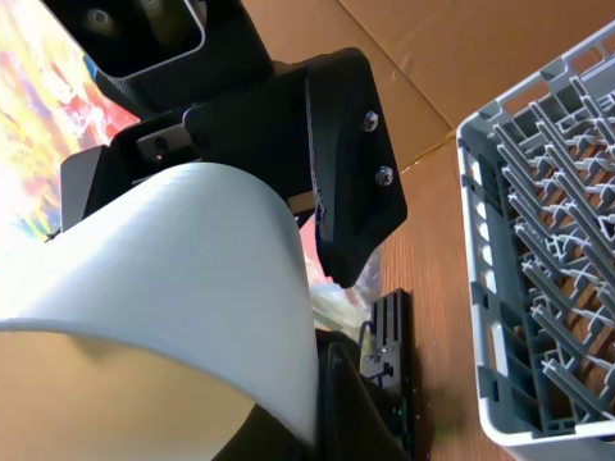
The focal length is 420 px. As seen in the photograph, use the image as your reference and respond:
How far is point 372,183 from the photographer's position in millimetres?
151

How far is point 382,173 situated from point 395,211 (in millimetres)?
15

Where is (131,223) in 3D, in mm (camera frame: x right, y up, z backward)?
(-35, 1, -83)

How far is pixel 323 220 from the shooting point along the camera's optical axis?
0.11m

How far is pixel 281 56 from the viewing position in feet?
2.80

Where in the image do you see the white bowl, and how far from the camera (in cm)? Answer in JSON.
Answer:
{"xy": [147, 295], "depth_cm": 6.6}

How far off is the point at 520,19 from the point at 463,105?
0.547 ft

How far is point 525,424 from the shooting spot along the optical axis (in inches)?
13.99

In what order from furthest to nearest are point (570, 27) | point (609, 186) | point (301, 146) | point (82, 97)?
1. point (82, 97)
2. point (570, 27)
3. point (609, 186)
4. point (301, 146)

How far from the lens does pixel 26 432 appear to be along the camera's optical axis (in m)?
0.10

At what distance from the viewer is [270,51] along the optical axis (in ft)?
2.79

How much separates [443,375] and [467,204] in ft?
0.70

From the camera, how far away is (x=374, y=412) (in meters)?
0.07

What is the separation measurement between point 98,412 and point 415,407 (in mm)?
473

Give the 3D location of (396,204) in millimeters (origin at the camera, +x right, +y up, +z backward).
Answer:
(32, 10, -150)

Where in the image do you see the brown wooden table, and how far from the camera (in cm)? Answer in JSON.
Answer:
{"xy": [428, 274], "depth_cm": 64.2}

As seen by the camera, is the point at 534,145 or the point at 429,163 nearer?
the point at 534,145

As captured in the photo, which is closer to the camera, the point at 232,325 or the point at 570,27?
the point at 232,325

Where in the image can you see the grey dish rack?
[595, 218]

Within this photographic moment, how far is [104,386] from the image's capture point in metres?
0.11
